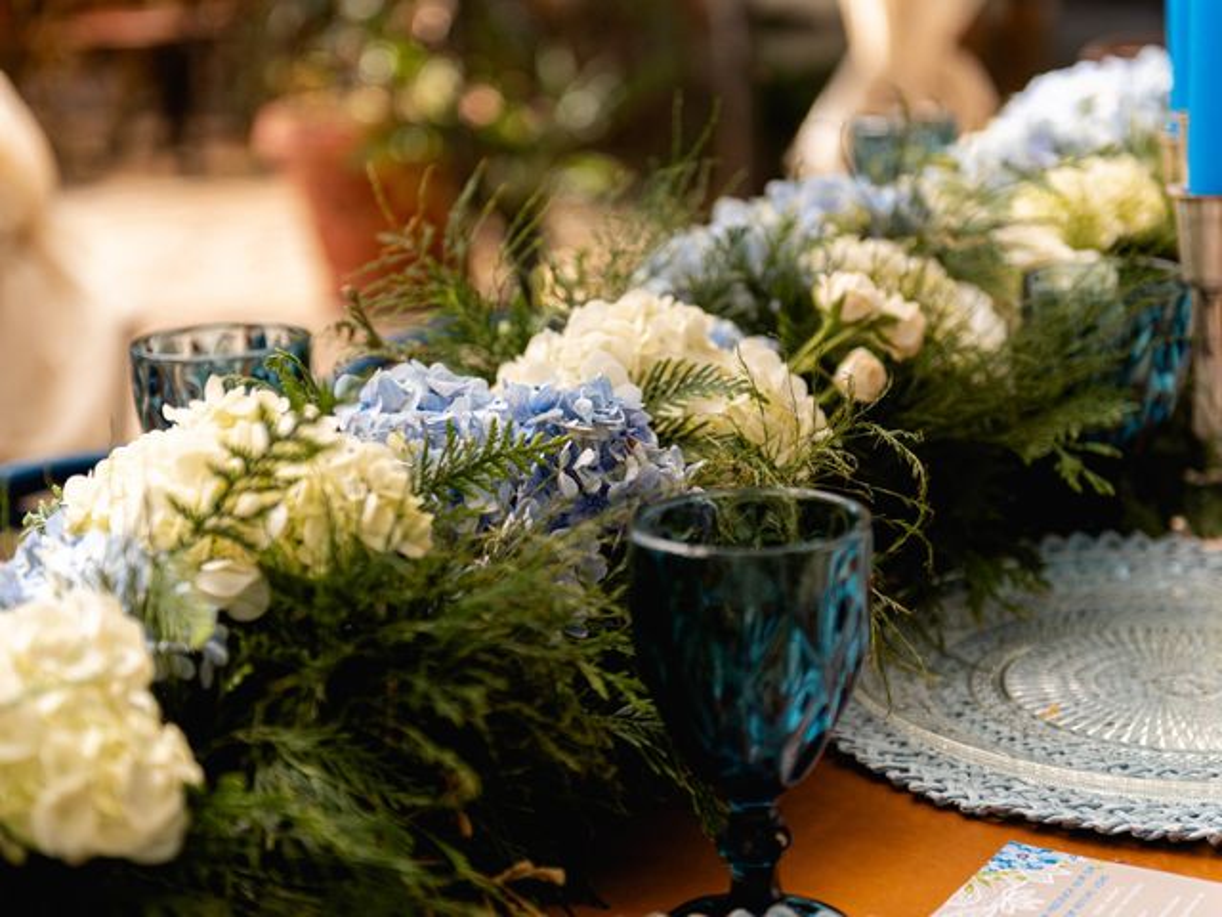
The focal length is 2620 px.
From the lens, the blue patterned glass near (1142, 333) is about 54 inches away.
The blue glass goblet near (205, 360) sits 49 inches from the camera.
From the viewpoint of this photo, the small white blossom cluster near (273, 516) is 38 inches away.
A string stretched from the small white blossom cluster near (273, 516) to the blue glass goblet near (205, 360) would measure 11 inches.
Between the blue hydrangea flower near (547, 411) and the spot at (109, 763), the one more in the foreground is the spot at (109, 763).
